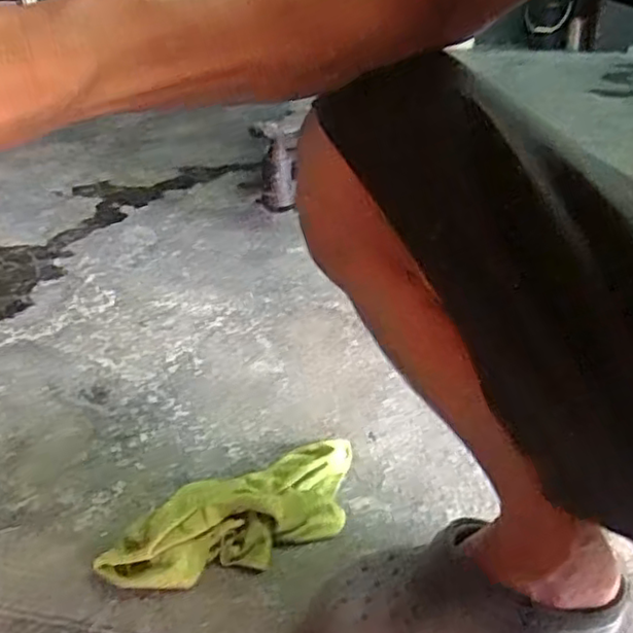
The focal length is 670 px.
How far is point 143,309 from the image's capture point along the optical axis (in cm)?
119.6

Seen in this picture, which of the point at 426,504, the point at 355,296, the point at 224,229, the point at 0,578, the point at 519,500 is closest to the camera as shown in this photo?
the point at 355,296

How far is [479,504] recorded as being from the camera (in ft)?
2.428

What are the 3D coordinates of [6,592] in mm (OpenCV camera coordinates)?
(-295, 262, 638)

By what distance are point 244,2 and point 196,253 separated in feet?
3.989

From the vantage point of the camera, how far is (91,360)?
1035 mm

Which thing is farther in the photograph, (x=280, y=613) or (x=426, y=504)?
(x=426, y=504)

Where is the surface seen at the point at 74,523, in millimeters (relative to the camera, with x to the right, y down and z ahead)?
(-260, 222, 722)

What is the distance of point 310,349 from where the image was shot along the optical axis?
1.057 meters

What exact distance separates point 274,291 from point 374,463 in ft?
1.725

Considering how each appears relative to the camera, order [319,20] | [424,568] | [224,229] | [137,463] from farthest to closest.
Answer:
[224,229]
[137,463]
[424,568]
[319,20]

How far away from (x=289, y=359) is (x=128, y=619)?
484 millimetres

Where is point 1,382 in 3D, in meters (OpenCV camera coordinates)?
(-0.467, 0.098, 0.996)

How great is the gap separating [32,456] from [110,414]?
114 mm

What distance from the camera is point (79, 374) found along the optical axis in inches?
39.42

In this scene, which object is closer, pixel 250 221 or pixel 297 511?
pixel 297 511

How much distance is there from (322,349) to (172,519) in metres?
0.449

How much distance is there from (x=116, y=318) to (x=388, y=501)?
25.12 inches

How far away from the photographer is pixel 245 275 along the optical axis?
1342mm

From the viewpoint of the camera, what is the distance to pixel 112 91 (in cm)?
25.1

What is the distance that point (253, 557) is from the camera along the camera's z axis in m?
0.655

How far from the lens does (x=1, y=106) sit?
218 mm

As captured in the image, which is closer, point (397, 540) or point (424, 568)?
point (424, 568)
